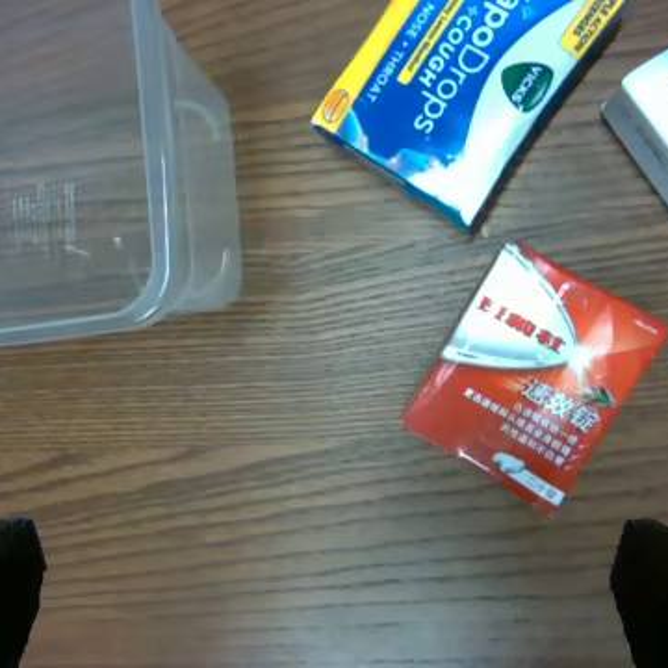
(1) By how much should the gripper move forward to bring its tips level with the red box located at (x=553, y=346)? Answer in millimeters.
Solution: 139
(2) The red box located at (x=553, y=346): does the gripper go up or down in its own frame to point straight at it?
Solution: down
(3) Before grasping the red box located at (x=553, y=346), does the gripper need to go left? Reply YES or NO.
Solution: NO.
